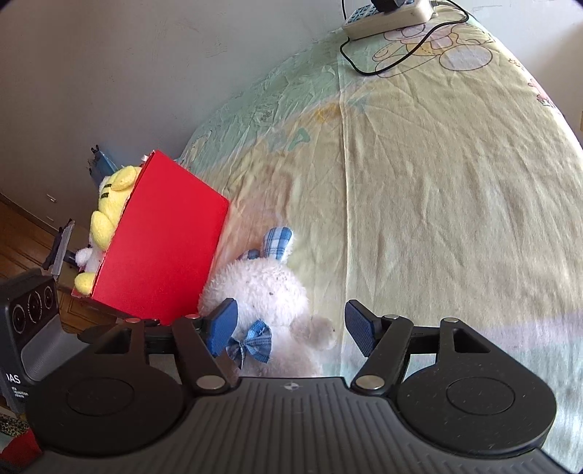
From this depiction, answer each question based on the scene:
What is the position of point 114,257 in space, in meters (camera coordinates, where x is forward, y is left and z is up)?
(0.232, 0.181, -0.022)

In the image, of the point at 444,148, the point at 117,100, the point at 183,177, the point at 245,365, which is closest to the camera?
the point at 245,365

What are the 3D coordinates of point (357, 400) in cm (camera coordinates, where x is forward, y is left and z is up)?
(5.0, -1.4, -3.5)

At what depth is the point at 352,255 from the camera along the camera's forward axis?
0.661ft

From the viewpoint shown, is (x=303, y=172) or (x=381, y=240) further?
(x=303, y=172)

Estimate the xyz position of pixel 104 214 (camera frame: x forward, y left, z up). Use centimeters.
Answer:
(24.5, 20.8, 2.5)

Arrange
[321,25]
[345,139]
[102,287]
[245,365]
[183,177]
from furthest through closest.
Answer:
[321,25] → [183,177] → [345,139] → [102,287] → [245,365]

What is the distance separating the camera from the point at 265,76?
0.58 metres

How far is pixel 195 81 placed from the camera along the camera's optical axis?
62.4cm

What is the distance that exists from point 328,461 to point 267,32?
0.68m

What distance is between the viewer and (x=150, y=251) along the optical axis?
268mm

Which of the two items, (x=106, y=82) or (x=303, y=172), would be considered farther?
(x=106, y=82)

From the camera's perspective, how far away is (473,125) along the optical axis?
17.2 centimetres

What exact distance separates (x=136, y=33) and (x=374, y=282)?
2.580 ft

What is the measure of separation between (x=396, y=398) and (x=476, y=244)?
0.13 metres

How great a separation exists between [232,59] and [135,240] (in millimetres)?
541

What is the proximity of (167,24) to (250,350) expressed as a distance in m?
0.73

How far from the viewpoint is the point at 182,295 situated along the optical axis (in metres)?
0.29

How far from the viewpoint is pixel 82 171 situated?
103.4cm

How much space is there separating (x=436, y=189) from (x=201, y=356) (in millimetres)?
182

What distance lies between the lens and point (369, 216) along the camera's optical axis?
20.7 cm

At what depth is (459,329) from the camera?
0.250 ft

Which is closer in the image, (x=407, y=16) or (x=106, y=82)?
(x=407, y=16)
